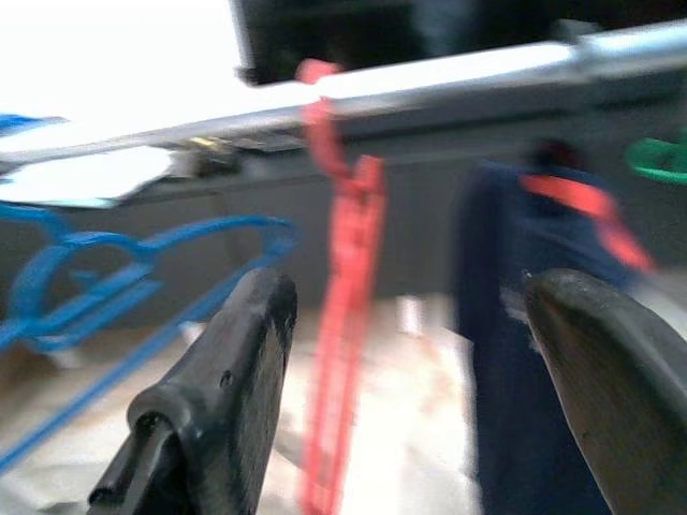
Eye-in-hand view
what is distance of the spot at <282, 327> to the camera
8.7 centimeters
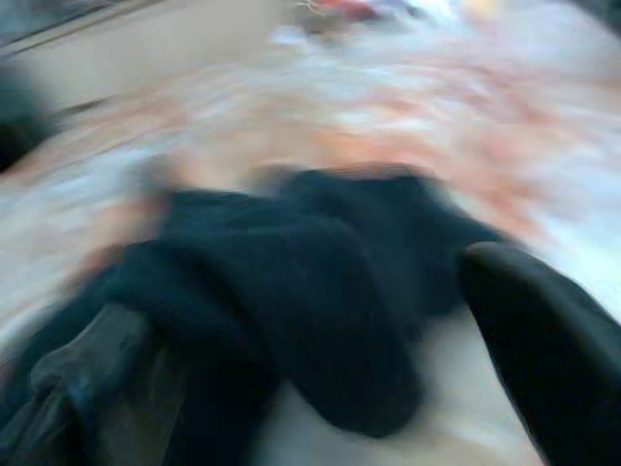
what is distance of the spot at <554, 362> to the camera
6.8 centimeters
